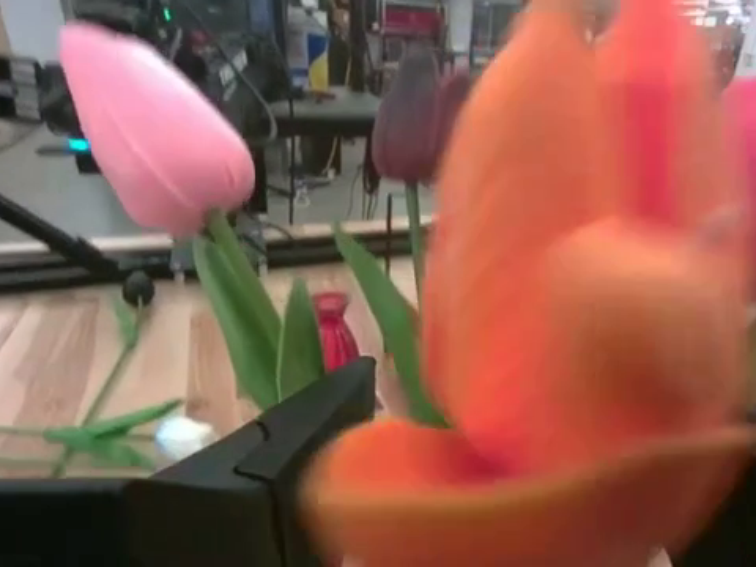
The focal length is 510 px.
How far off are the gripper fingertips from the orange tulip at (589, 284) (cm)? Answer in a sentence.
Measured from the fingertips, the orange tulip at (589, 284) is 5.3 cm away.
